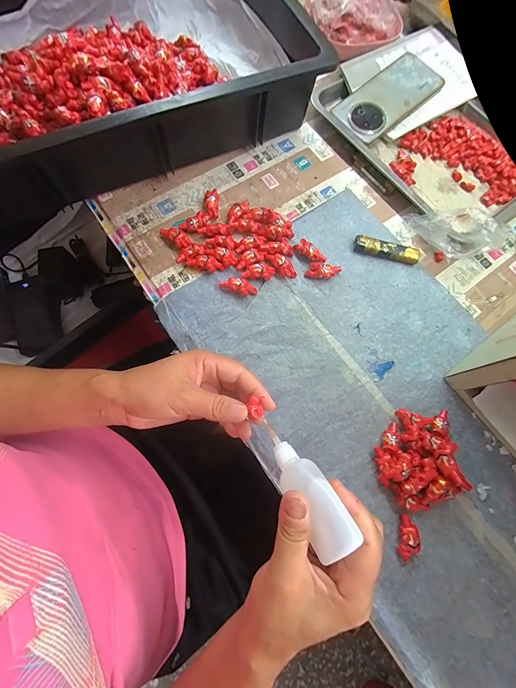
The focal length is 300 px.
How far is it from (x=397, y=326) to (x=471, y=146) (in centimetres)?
29.9

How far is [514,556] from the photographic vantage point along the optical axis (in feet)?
0.96

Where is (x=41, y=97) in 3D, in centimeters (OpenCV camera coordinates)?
(-23.2, -26.4, 32.4)

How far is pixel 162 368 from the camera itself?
264mm

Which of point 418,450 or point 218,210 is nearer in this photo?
point 418,450

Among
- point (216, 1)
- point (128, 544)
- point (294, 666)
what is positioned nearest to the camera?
point (128, 544)

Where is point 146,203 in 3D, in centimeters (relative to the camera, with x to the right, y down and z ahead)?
(-14.0, -17.6, 38.0)

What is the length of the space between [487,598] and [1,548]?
0.40 metres

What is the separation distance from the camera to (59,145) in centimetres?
28.6

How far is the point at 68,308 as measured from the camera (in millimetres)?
596

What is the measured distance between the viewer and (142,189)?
38.5cm

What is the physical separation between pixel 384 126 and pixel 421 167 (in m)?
0.08

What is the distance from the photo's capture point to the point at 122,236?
36.6 centimetres

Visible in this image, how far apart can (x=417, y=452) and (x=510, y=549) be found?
4.93 inches

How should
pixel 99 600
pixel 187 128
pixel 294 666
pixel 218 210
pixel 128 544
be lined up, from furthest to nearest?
pixel 294 666 > pixel 218 210 > pixel 187 128 > pixel 128 544 > pixel 99 600

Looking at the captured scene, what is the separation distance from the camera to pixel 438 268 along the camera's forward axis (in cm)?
38.2

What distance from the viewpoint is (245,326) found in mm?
343

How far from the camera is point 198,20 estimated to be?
452mm

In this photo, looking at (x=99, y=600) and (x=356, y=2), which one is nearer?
(x=99, y=600)

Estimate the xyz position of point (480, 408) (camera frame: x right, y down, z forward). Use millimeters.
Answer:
(242, 70, 329)

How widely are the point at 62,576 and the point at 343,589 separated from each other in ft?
0.61

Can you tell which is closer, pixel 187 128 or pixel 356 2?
pixel 187 128

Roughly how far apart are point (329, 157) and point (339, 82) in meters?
0.12
